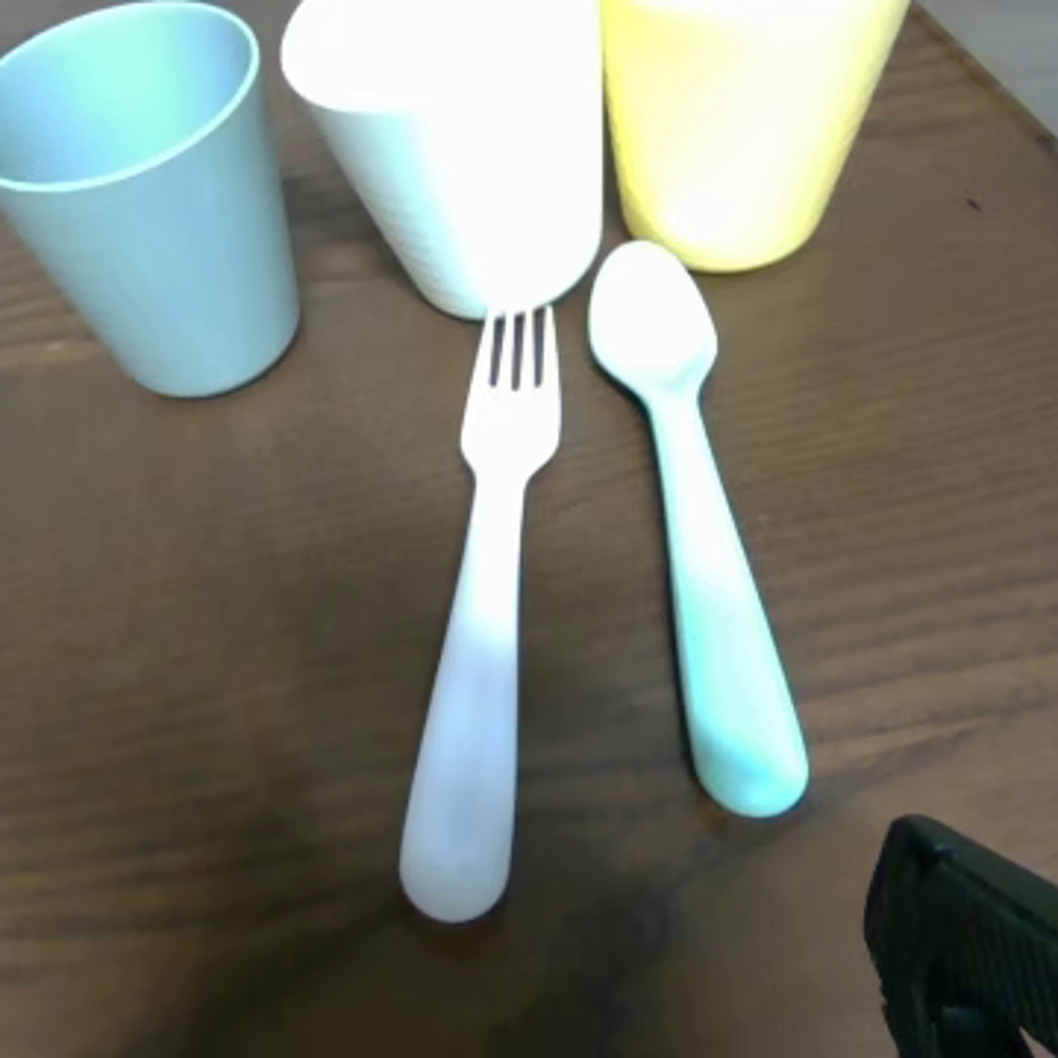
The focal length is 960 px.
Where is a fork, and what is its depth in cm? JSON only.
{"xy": [462, 803], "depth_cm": 19.2}
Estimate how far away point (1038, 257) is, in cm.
26.3
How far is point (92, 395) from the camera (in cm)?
29.0
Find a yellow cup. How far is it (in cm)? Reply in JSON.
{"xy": [736, 74], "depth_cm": 21.7}
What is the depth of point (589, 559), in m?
0.23
